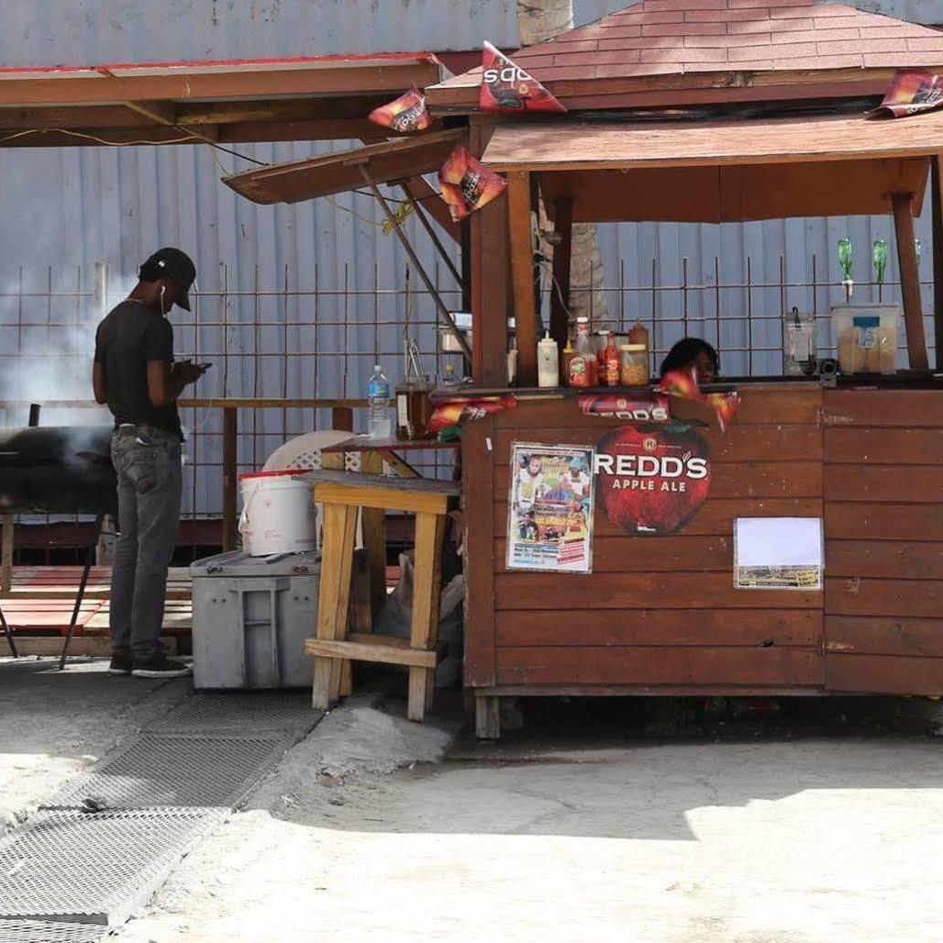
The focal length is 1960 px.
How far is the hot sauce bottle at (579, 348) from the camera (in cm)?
788.7
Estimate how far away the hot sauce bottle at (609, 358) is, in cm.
791.0
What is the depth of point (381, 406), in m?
9.328
